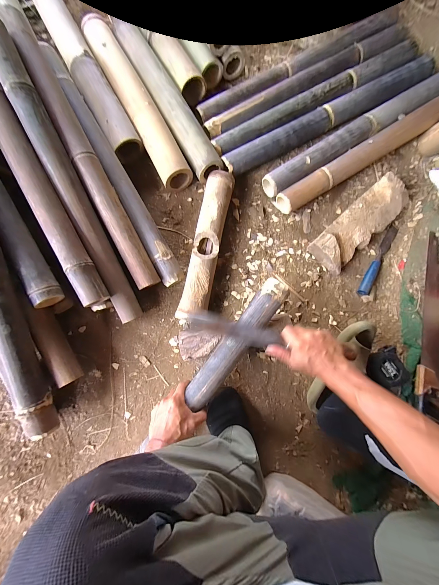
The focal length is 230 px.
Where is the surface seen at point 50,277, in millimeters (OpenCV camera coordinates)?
(-369, -33, 500)

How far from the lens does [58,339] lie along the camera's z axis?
0.512 metres

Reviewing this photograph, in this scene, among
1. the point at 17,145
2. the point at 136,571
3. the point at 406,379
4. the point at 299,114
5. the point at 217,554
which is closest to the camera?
the point at 136,571

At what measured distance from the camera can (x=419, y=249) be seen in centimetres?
61.4

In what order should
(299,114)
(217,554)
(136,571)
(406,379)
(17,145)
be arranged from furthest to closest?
1. (299,114)
2. (406,379)
3. (17,145)
4. (217,554)
5. (136,571)

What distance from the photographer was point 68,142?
0.512 metres

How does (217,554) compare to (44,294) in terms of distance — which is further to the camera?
(44,294)

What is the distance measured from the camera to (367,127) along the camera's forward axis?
24.00 inches

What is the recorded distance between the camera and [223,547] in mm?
246

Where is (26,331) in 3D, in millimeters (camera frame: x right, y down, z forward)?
(-398, 80, 470)

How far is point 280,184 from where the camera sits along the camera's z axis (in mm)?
602

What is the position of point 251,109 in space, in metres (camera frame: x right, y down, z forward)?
(0.087, -0.497, 0.623)

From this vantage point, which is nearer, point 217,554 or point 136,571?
point 136,571

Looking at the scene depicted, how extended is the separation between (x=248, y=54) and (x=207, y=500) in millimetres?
1123

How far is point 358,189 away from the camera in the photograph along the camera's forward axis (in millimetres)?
653

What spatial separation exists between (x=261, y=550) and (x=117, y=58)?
1.079 meters

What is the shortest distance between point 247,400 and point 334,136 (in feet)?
2.386

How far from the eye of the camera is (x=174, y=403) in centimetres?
45.6

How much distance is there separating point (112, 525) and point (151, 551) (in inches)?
1.55

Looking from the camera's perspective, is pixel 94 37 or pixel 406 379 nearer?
pixel 406 379

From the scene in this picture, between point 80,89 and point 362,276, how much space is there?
3.034ft

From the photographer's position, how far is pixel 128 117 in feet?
2.019

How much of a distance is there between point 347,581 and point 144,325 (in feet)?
1.797
